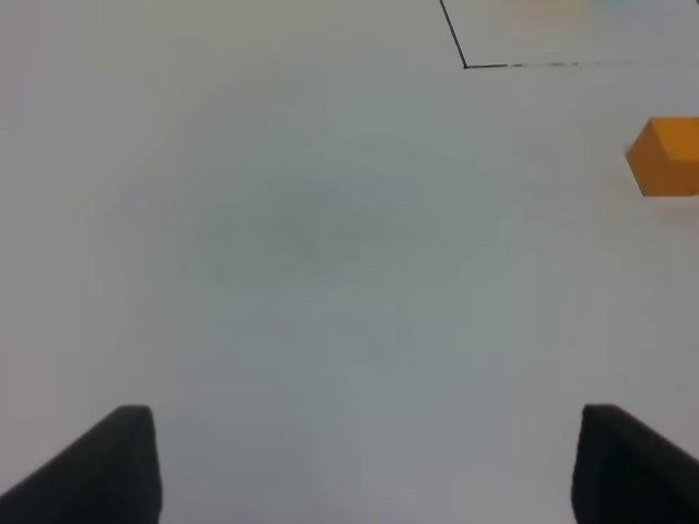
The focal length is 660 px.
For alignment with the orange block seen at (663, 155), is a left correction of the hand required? Nope.
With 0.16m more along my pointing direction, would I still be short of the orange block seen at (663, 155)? Yep.
